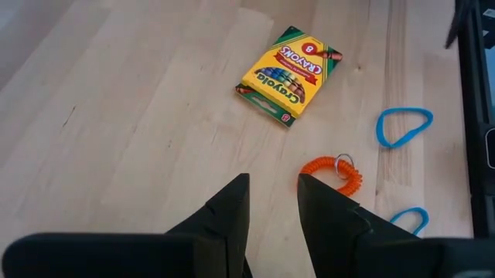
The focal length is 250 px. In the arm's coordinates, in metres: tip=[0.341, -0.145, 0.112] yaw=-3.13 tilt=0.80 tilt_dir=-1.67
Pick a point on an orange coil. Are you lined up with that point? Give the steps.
Orange coil: at (332, 174)
Where the gripper would land if lowered straight down: (246, 221)
Offset right in the image ≈ 0.082 m
Offset up in the image ≈ 0.044 m
Image right, in the arm's axes = (cos(yaw), sin(yaw)) = (cos(-3.13), sin(-3.13)) = (-1.000, -0.012)
Image up, in the arm's axes = (-sin(yaw), cos(yaw)) = (0.012, -1.000)
Move = offset right × image right + offset up × image up = 0.082 × (-1.000, -0.012) + 0.044 × (0.012, -1.000) = (-0.081, -0.045) m
New position = tip + move = (0.341, -0.145) + (-0.081, -0.045) = (0.260, -0.190) m
Length of the move = √((-0.081)² + (-0.045)²) = 0.093 m
Lined up (within 0.02 m)? 0.093 ≥ 0.02, so no
